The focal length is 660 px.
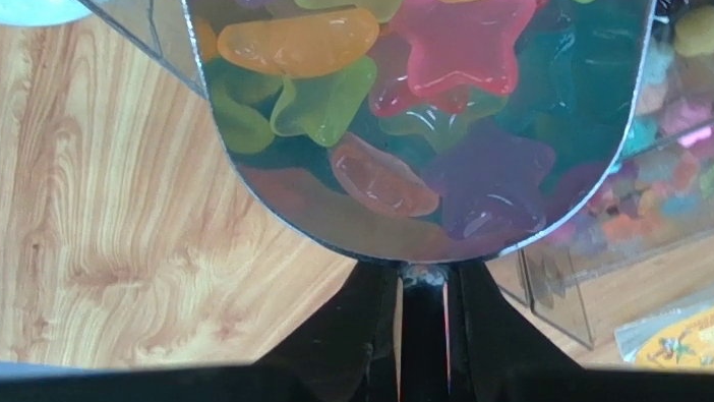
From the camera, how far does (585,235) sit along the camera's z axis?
0.367m

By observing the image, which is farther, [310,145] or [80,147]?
[80,147]

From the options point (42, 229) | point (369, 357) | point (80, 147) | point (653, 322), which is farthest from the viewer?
point (653, 322)

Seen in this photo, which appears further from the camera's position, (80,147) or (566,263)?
(566,263)

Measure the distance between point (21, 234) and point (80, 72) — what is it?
0.142 metres

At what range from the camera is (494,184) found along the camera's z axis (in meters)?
0.101

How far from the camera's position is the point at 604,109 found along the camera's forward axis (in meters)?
0.096

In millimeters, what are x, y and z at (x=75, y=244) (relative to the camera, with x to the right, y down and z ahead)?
(-157, 24, 390)

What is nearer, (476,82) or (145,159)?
(476,82)

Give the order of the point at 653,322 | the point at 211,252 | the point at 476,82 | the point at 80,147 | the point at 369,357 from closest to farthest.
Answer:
the point at 369,357 → the point at 476,82 → the point at 80,147 → the point at 211,252 → the point at 653,322

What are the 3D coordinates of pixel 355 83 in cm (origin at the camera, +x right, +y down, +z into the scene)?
(0.0, -1.8, 10.0)

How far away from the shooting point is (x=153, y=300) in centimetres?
45.1

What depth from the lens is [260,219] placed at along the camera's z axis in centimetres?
37.5

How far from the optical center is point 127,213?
1.192ft

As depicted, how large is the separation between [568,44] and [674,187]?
10.83 inches

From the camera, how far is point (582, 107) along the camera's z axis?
97 millimetres

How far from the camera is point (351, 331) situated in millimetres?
89

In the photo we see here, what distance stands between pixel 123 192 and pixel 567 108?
292 millimetres

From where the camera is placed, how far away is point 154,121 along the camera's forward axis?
0.995 feet

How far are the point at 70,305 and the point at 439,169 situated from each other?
40.8 cm

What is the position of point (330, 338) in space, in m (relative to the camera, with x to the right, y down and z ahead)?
(-0.003, 0.018, 0.086)

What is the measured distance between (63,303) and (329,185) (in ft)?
1.306
